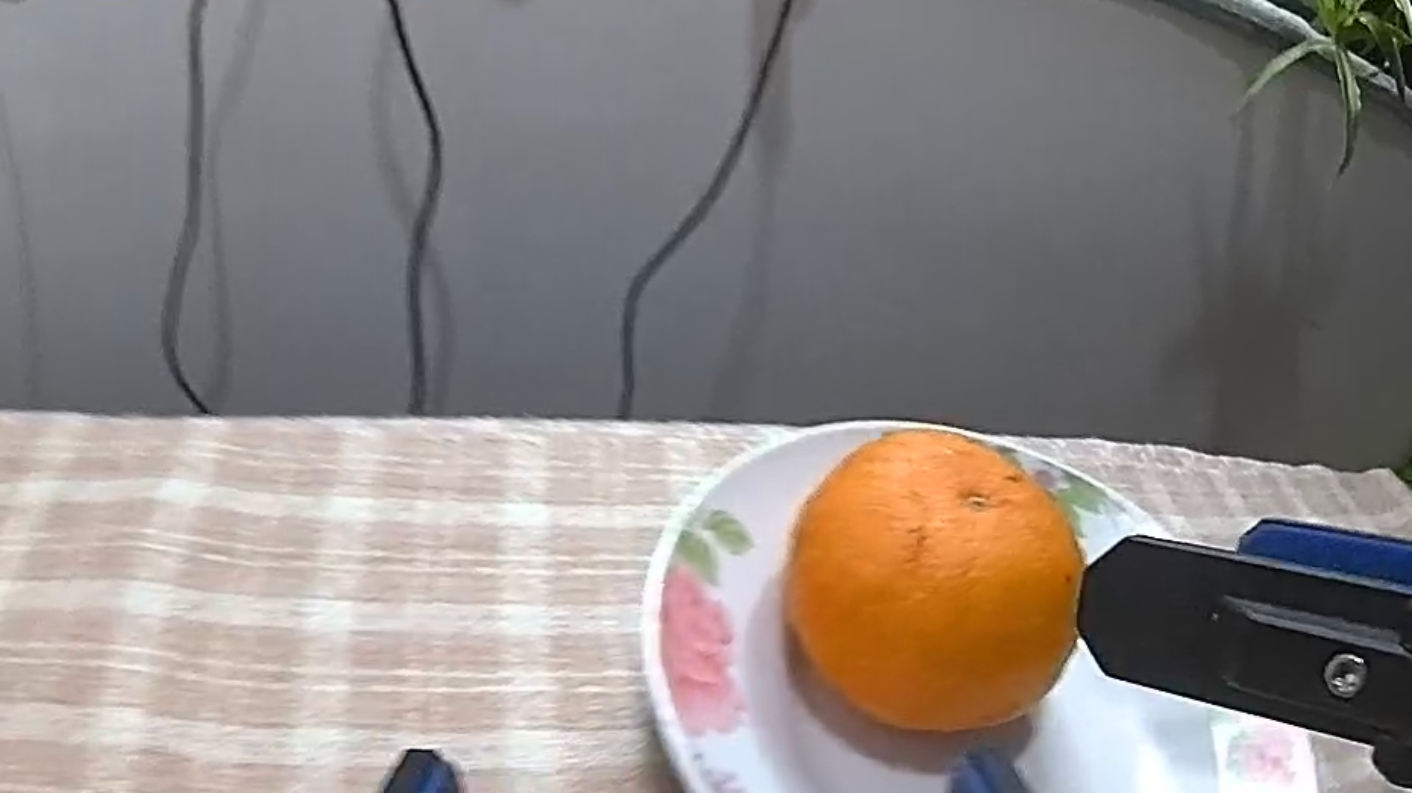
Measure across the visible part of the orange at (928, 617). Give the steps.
Real size ~ 6.8 cm
Opposite edges: (916, 730), (949, 434)
Apparent size = sqrt((949 - 916)**2 + (730 - 434)**2) = 298 px
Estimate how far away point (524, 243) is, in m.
0.436
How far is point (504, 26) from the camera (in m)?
0.358
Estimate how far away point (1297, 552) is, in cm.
16.5
